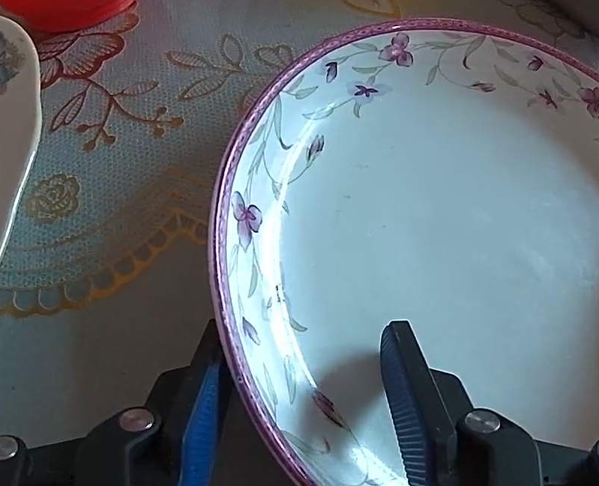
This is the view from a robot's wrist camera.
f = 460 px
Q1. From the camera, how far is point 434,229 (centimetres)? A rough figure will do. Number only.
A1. 15

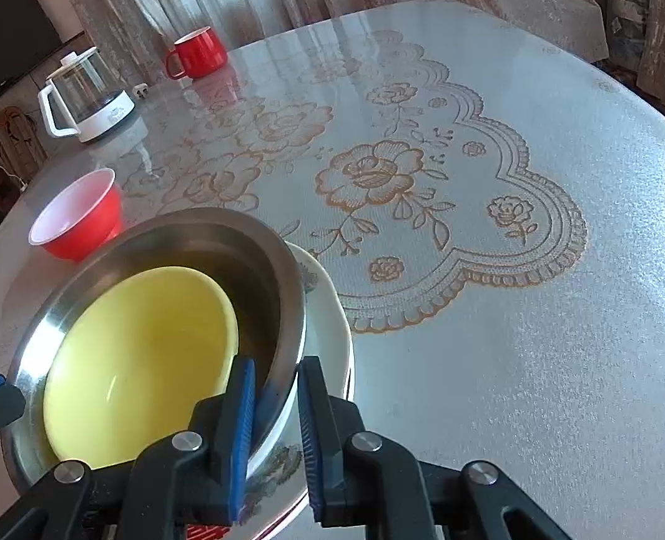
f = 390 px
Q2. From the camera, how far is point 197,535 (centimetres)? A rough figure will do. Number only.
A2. 12

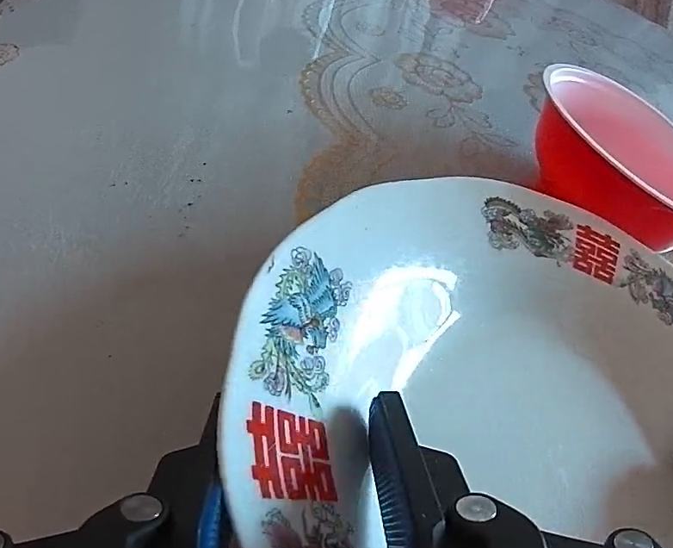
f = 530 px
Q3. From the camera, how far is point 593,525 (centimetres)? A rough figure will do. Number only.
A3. 14

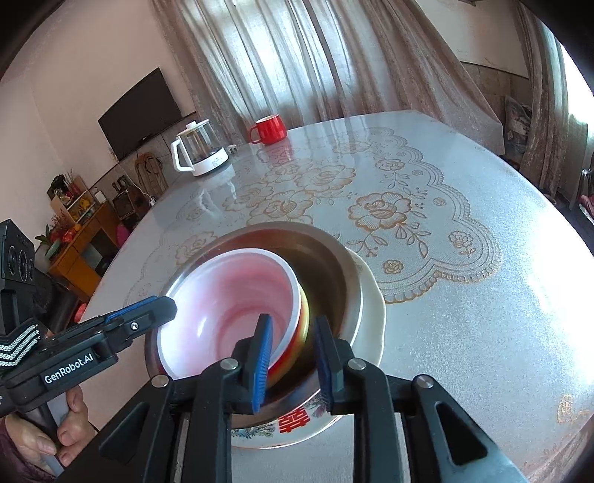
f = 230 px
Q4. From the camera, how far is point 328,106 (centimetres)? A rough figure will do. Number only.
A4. 148

